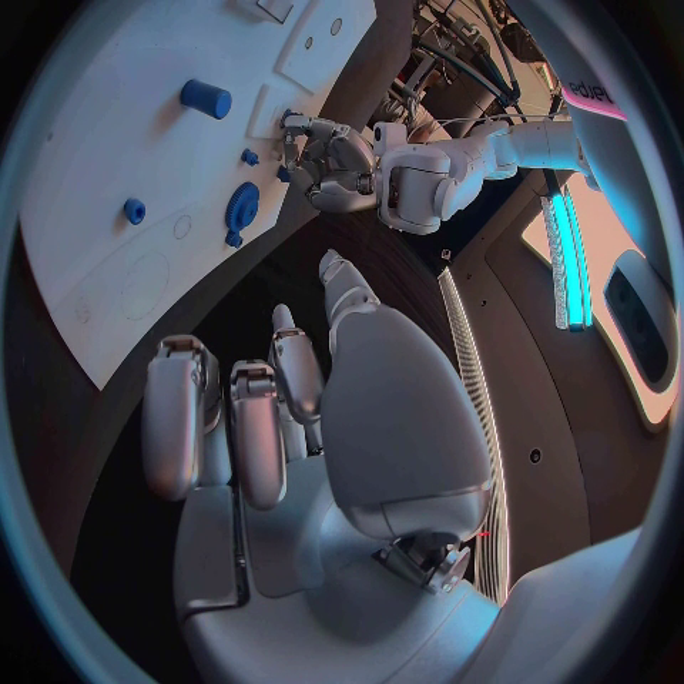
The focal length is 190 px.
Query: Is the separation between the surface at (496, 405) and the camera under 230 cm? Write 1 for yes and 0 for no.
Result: 1
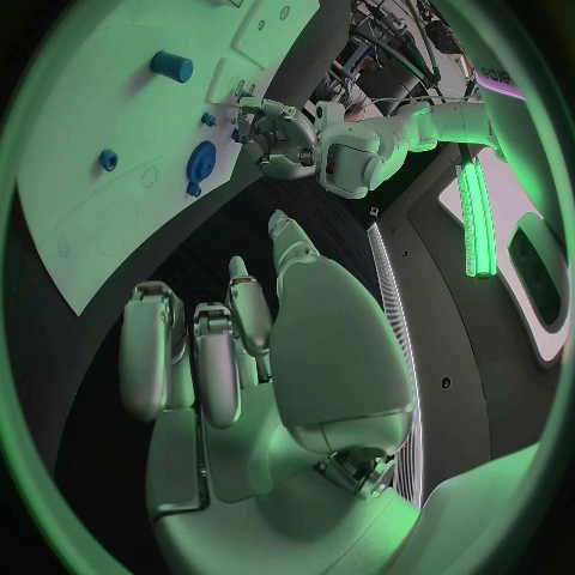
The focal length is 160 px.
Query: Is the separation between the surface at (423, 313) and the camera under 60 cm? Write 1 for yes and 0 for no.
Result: 0
